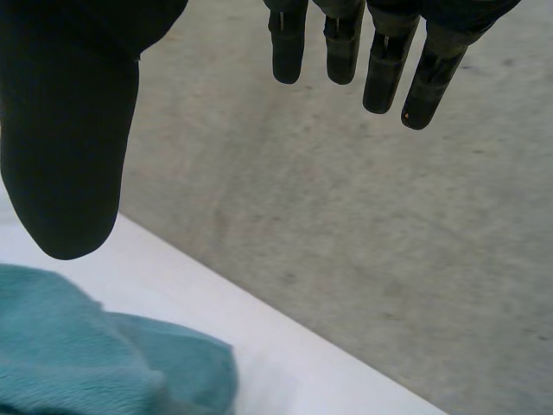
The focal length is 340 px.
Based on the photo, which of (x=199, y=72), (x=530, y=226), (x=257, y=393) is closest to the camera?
(x=257, y=393)

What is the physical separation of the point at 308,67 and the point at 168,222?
439 millimetres

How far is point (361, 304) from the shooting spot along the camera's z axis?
65.6 cm

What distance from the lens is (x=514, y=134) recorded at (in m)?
0.57

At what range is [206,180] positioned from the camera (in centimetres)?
72.3

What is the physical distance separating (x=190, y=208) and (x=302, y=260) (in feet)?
0.87

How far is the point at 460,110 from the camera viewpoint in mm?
587

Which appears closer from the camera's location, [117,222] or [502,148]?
[502,148]

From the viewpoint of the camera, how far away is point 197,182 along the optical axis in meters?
0.73

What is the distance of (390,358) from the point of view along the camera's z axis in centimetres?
65.0

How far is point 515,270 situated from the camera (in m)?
0.58

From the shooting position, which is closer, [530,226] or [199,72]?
[530,226]

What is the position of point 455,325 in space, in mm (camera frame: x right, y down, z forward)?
(331, 220, 614)

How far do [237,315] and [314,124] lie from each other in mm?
388

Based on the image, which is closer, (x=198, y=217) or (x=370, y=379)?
(x=370, y=379)

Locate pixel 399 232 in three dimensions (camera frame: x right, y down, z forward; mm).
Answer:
(233, 51, 628)

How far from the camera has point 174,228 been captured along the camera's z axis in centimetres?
75.2

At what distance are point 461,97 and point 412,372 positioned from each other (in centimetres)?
51.0

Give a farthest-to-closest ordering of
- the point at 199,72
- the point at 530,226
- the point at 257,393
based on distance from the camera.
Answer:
the point at 199,72, the point at 530,226, the point at 257,393

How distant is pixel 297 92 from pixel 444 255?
1.339 ft

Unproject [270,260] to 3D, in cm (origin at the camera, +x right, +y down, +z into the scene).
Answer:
(-0.5, 11.4, 69.8)

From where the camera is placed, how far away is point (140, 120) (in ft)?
2.48

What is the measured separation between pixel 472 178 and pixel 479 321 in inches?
10.04
